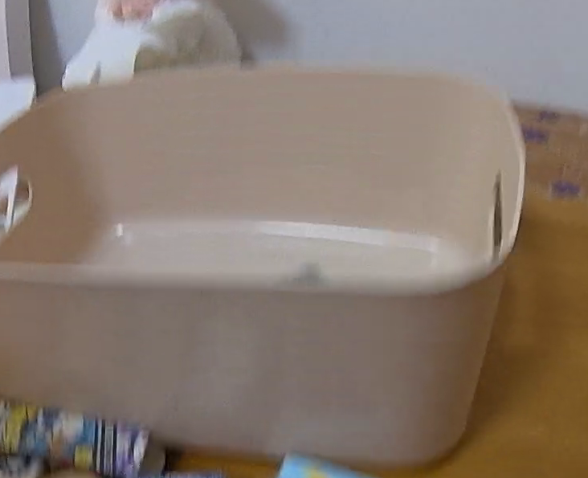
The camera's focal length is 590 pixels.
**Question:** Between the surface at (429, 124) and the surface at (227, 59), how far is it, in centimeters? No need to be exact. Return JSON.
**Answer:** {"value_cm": 33}

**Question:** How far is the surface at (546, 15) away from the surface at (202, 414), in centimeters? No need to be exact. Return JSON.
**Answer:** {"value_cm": 51}

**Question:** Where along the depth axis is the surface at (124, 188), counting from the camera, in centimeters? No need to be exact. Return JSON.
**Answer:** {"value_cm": 43}

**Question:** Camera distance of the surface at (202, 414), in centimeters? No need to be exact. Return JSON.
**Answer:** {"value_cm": 24}

